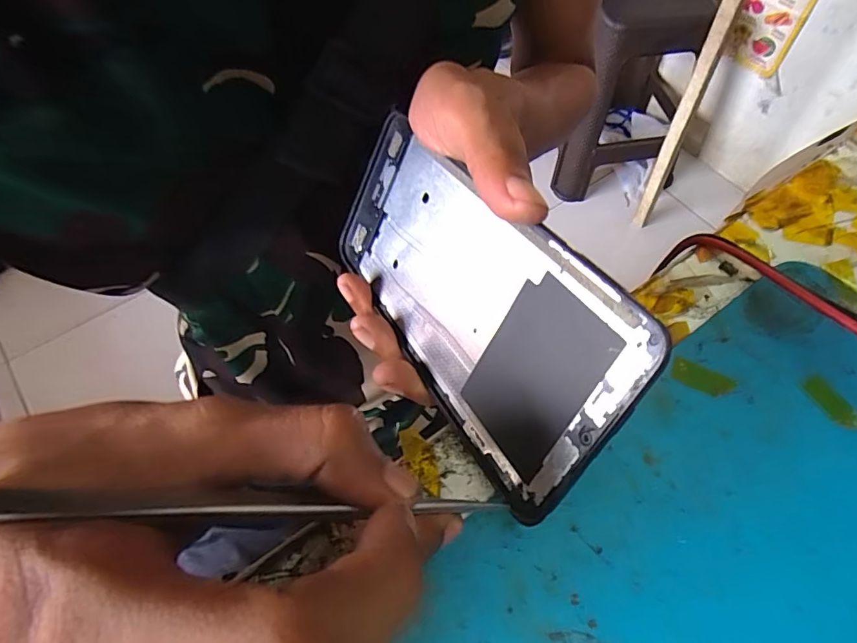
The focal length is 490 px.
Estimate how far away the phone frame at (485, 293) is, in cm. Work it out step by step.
Edges: (347, 217), (615, 433)
True size ≈ 12.4 cm
Size in the image = √((615 - 347)² + (433 - 217)²) = 344 px
Depth = focal length · true size / size in the image = 490 · 12.4 / 344 = 17.7 cm
